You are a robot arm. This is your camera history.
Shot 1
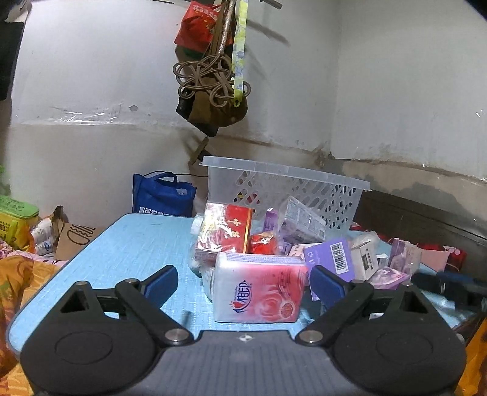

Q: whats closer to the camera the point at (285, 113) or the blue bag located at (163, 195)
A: It looks like the blue bag located at (163, 195) is nearer.
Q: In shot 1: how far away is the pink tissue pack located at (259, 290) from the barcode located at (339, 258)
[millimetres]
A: Approximately 74 mm.
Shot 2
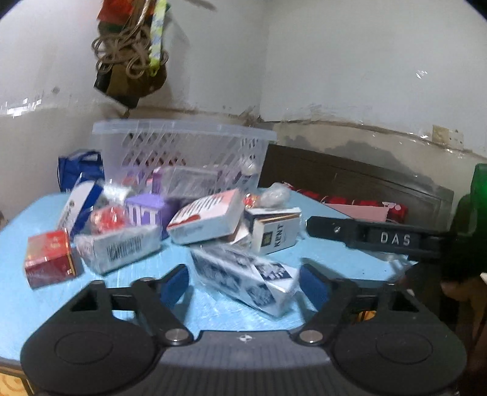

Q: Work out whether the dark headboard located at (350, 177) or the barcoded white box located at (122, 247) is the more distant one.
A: That's the dark headboard.
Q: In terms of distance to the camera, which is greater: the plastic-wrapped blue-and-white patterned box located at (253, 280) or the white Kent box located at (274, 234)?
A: The farther one is the white Kent box.
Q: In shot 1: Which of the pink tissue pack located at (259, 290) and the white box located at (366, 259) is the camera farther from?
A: The farther one is the white box.
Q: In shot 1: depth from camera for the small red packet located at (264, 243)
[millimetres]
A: Its depth is about 224 mm.
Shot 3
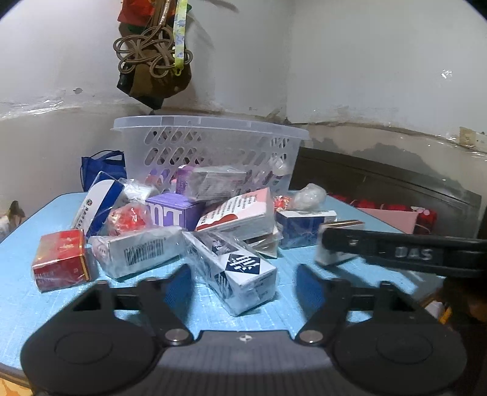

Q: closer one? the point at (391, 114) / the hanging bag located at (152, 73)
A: Closer: the hanging bag located at (152, 73)
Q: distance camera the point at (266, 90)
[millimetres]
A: That's 1212 mm.
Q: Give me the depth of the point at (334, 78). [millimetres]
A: 1041 mm, roughly.
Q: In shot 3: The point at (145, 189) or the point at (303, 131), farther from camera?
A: The point at (303, 131).
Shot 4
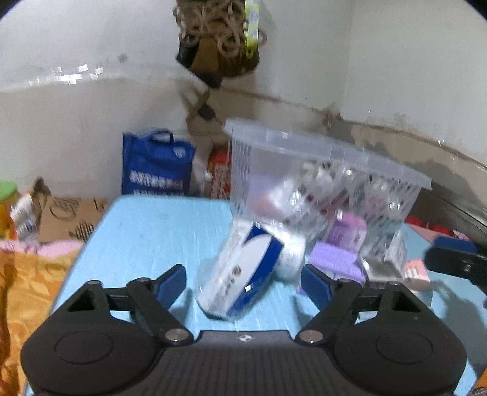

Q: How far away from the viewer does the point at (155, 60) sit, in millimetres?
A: It's 637 mm away.
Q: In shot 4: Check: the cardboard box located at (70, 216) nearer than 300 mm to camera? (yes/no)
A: no
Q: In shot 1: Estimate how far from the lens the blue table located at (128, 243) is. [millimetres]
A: 296 mm from the camera.
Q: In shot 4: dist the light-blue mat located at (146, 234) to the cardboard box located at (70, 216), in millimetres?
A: Close to 661 mm.
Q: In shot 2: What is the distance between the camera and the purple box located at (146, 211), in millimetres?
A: It's roughly 226 mm from the lens.
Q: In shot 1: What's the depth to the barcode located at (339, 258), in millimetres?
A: 181 mm or so.
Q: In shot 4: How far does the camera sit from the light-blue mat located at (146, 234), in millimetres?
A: It's 245 mm away.
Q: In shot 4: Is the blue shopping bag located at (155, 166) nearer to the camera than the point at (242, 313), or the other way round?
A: The point at (242, 313) is in front.
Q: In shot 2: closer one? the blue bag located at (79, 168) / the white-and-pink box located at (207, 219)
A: the white-and-pink box
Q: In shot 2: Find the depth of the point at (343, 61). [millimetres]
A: The depth is 930 mm.
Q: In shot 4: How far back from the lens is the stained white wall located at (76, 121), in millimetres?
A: That's 587 mm.
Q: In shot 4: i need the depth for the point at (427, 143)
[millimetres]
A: Maybe 795 mm.
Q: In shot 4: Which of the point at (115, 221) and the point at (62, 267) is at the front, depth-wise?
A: The closer one is the point at (115, 221).
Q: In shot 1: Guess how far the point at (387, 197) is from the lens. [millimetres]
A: Approximately 1018 mm.
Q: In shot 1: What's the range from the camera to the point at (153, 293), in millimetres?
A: Somewhere near 104 mm.
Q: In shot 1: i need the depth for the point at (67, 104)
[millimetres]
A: Its depth is about 646 mm.
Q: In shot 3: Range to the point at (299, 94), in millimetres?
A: Close to 1252 mm.
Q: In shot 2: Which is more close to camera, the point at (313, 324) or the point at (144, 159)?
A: The point at (313, 324), I think.
